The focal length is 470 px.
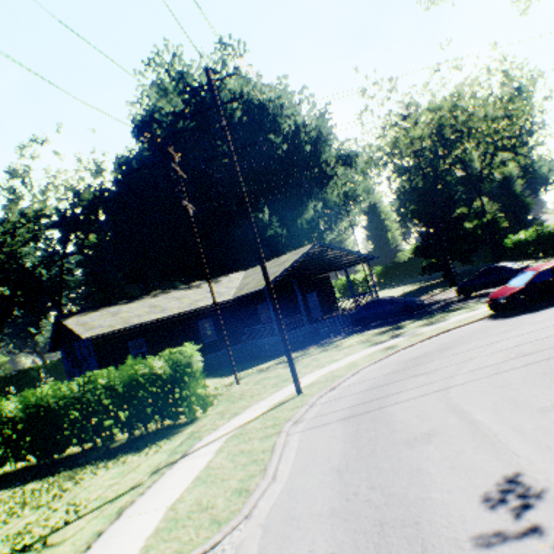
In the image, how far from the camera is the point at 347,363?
19277 mm

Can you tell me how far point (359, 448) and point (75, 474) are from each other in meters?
9.70

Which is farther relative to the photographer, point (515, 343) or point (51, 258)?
point (51, 258)

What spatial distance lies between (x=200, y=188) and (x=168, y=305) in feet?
58.9

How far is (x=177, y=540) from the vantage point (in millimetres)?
7895

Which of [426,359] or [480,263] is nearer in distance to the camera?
[426,359]

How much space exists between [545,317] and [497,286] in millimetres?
12685

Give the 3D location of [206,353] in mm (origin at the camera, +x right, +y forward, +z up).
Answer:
(-4876, 33414, -5447)

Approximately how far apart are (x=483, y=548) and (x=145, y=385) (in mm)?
14139

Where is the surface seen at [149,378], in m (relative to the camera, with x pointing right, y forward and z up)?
(-4.58, 17.38, -3.71)

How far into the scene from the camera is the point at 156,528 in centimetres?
864

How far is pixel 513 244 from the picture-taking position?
53.9 m

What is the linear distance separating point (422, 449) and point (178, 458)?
23.1ft

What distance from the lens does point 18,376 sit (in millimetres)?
76493

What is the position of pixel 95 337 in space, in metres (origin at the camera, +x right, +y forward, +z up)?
(-11.09, 29.75, -3.77)

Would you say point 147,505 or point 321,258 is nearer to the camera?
point 147,505

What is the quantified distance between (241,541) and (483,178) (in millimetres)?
54197

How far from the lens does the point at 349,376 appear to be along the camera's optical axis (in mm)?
16841

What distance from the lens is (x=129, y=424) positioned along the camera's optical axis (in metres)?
17.3

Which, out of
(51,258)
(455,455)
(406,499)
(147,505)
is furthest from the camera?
(51,258)

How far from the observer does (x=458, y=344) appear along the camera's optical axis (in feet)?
55.2

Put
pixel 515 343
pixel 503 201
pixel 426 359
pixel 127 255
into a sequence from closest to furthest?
pixel 515 343, pixel 426 359, pixel 127 255, pixel 503 201

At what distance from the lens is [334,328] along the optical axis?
32913 millimetres
